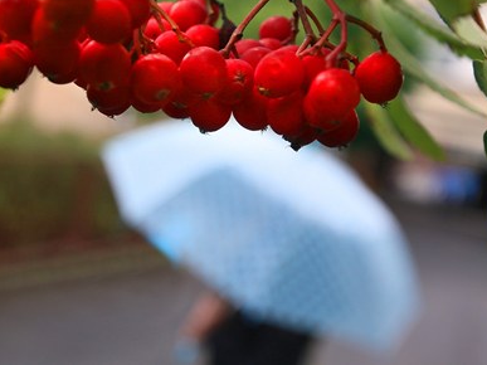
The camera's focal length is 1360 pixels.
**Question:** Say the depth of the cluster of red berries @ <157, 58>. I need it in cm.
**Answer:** Somewhere near 23.5 cm.

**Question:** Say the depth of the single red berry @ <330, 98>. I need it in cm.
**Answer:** Somewhere near 24.1 cm.

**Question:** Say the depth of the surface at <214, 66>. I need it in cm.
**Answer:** Somewhere near 24.0 cm.

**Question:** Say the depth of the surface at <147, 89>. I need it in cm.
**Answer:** Somewhere near 23.3 cm.

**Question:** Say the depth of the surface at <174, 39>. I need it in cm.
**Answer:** Somewhere near 25.1 cm.

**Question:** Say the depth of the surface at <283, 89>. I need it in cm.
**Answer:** Somewhere near 24.5 cm.

